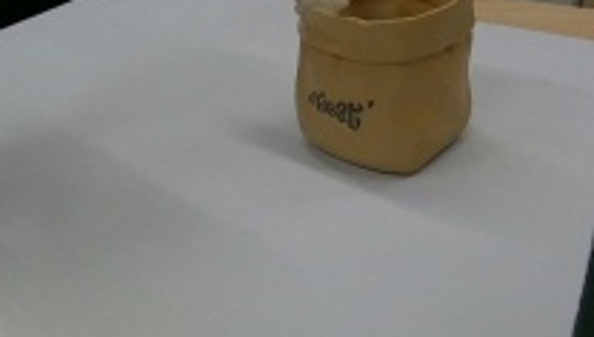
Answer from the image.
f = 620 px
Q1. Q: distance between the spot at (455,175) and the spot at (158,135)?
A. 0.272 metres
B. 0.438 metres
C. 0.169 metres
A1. C

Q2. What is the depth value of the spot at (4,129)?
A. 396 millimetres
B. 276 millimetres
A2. A

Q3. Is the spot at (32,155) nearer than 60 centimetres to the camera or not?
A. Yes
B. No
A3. A

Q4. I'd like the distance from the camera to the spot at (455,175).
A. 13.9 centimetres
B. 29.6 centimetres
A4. B

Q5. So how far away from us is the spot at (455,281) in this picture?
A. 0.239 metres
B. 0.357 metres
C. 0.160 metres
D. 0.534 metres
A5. A

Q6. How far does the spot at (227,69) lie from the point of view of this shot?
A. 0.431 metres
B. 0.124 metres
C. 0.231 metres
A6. A

